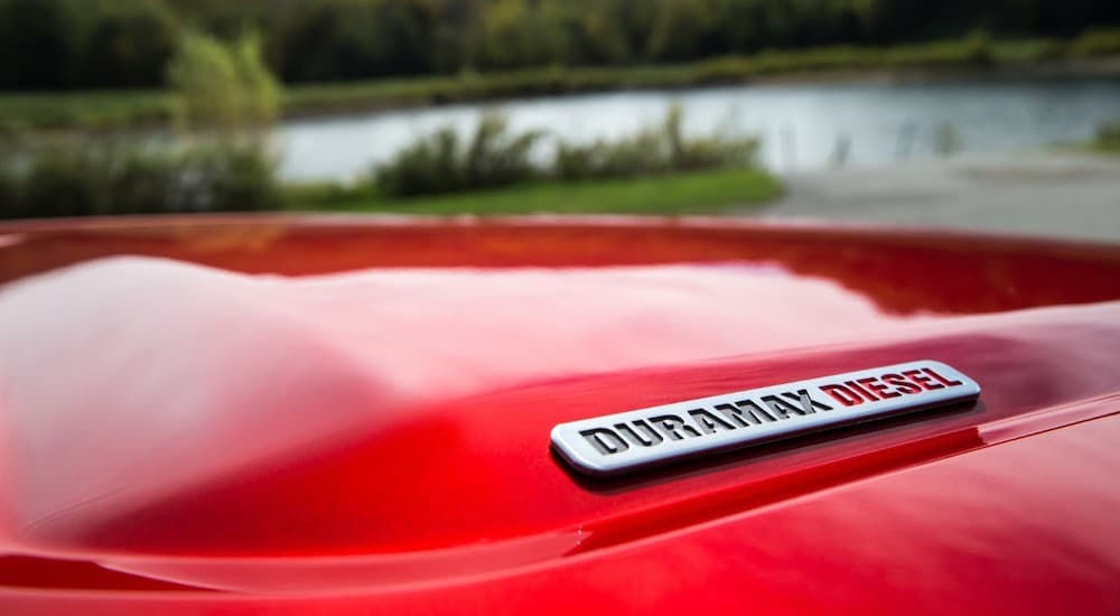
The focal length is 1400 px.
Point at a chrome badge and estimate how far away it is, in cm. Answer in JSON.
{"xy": [757, 414], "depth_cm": 51.6}
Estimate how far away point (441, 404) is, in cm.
51.9
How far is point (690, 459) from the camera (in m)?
0.51
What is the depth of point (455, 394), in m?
0.52
